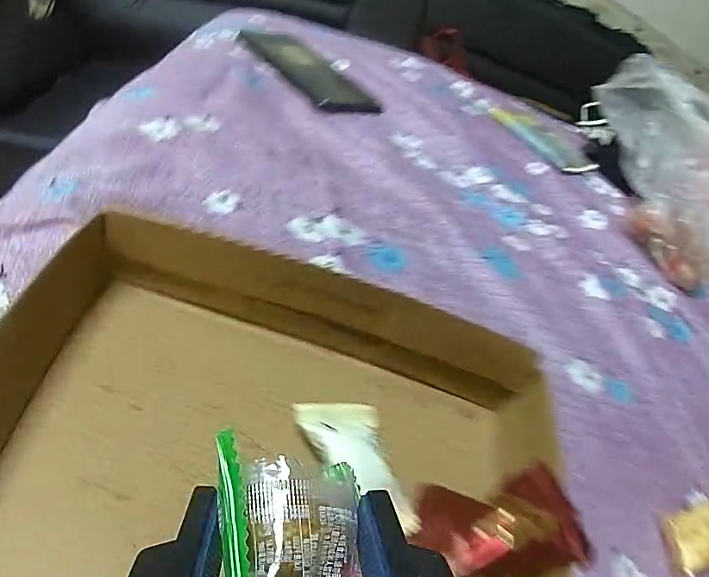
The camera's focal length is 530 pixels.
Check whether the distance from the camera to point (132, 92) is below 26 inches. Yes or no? yes
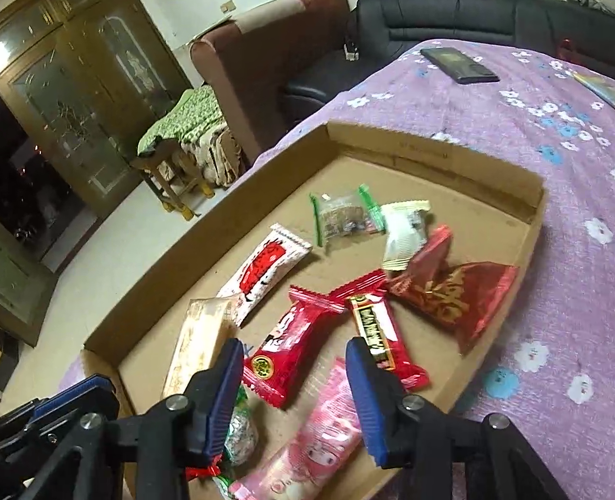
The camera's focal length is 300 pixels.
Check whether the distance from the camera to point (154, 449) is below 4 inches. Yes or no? yes
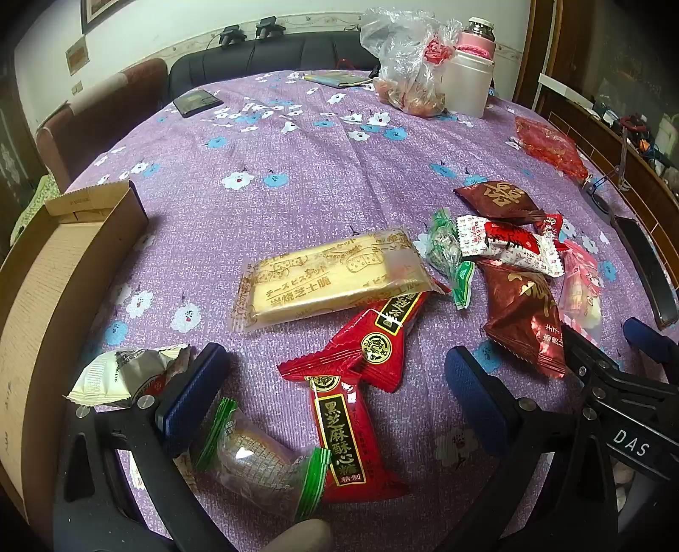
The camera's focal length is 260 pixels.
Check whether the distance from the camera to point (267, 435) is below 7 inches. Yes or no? yes
